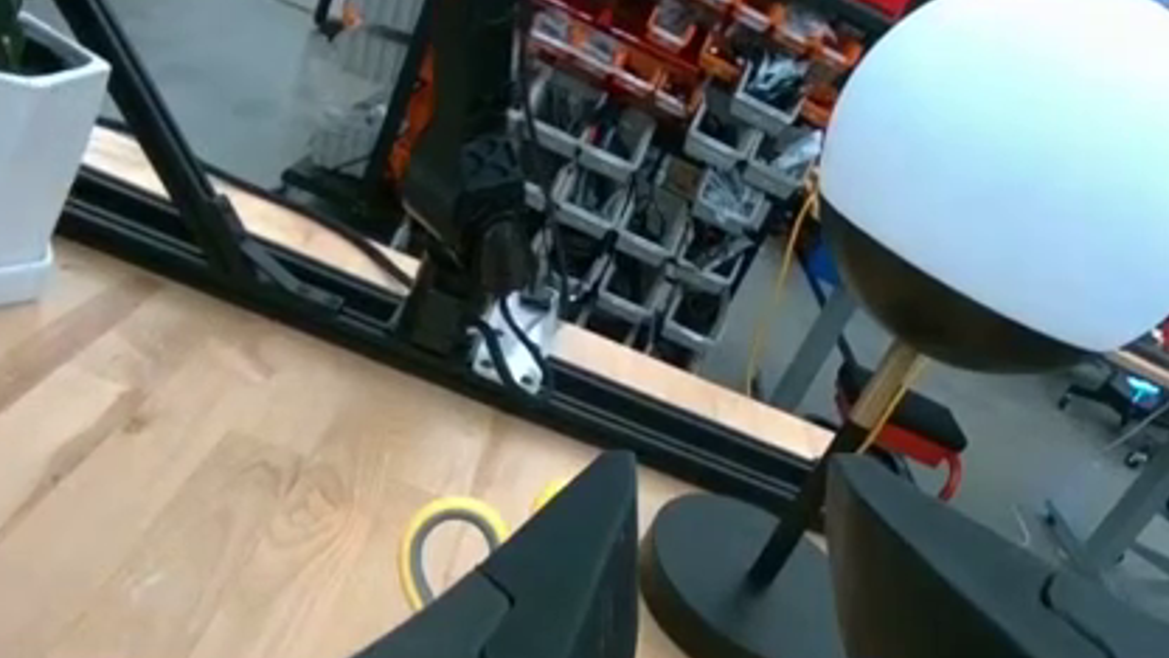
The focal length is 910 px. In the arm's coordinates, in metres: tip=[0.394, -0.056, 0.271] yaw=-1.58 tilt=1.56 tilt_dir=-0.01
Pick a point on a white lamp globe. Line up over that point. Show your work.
White lamp globe: at (1032, 150)
Going straight down, the gripper lands: below the picture
Error right in the picture ≈ 0.152 m
Error up in the picture ≈ 0.304 m
Picture right, in the arm's axes = (cos(yaw), sin(yaw)) = (cos(-1.58), sin(-1.58)) = (-0.009, -1.000)
Picture up, in the arm's axes = (-sin(yaw), cos(yaw)) = (1.000, -0.009)
Move = error right × picture right + error up × picture up = 0.152 × (-0.009, -1.000) + 0.304 × (1.000, -0.009) = (0.303, -0.155) m
New position = tip + move = (0.394, -0.056) + (0.303, -0.155) = (0.697, -0.211) m
Distance to move = √(0.303² + (-0.155)²) = 0.340 m
Lined up before moving (within 0.02 m)? 0.340 ≥ 0.02, so no
